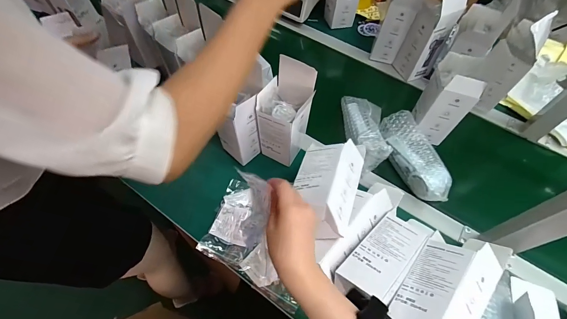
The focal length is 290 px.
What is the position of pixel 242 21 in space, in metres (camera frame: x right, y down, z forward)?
(-0.043, -0.146, 0.310)

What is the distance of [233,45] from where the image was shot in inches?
11.99

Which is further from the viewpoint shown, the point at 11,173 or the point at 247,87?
the point at 247,87

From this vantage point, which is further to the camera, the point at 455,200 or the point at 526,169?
the point at 455,200

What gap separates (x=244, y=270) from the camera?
1.797ft

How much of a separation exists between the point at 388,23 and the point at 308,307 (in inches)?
27.63

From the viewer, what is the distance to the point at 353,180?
51.4 cm

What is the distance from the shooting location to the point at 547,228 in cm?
43.9

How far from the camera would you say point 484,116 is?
0.743 meters

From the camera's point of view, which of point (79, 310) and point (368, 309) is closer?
point (368, 309)

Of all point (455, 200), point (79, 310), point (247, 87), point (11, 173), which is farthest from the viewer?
point (79, 310)

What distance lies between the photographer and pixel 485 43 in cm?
62.8

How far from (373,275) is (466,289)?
12.4cm

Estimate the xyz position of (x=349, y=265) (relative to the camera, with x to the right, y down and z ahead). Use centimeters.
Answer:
(9.8, 15.8, 43.6)

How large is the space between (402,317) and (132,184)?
530 millimetres

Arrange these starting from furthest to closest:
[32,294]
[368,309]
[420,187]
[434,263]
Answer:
[32,294] → [420,187] → [434,263] → [368,309]

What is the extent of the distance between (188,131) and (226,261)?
34.7 cm

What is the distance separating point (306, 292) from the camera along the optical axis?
31.1cm

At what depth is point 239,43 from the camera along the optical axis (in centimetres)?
30.8

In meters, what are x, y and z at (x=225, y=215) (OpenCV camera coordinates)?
(-0.116, 0.113, 0.588)

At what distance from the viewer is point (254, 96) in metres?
0.516

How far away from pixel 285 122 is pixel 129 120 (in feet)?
1.033

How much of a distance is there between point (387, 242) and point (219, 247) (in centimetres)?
30.1
